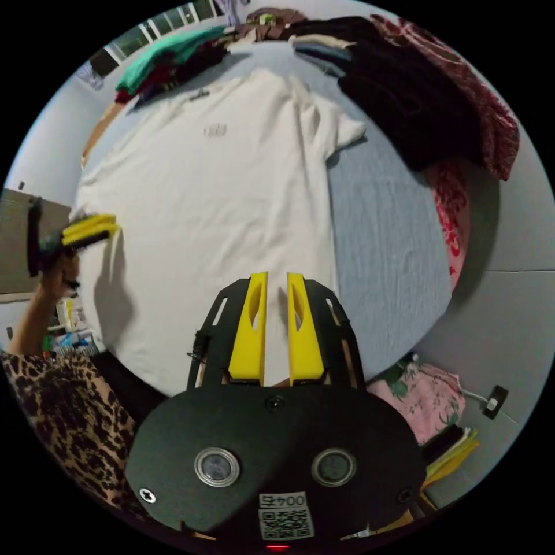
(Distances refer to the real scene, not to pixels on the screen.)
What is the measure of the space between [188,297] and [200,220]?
11.1 cm

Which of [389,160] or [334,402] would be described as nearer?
[334,402]

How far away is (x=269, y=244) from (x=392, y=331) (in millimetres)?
238

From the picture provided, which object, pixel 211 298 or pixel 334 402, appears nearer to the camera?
pixel 334 402

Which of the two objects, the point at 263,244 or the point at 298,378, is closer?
the point at 298,378

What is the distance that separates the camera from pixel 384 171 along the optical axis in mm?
196

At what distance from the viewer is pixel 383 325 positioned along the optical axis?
8.59 inches

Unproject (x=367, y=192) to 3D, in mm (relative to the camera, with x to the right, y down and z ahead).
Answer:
(137, -137, 202)

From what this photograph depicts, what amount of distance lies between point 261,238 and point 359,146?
9.28 inches

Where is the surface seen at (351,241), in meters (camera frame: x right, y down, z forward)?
(0.105, -0.059, 0.214)

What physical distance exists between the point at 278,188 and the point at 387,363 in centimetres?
32.9

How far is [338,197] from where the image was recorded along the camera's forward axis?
0.210 m

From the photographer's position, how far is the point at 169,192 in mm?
205

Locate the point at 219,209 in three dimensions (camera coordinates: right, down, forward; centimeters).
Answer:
(-8.3, -10.1, 20.4)

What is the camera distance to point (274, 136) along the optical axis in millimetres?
195

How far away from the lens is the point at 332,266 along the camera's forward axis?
207 mm

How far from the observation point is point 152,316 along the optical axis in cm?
21.3

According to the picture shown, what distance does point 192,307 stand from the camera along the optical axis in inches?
8.25

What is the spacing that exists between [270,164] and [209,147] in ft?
0.391

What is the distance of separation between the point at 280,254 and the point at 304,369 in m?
0.160

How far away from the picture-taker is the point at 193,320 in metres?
0.210
